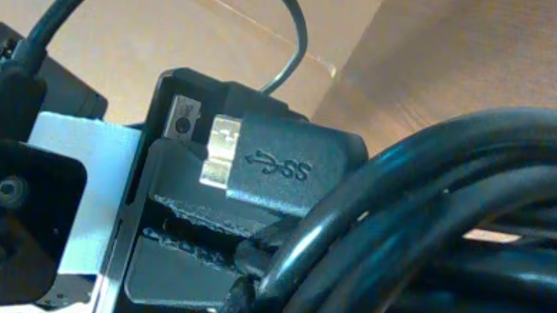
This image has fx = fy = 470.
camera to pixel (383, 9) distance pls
91.6 cm

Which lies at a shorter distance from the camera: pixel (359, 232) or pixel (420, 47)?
pixel (359, 232)

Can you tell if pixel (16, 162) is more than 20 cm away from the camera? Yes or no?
no

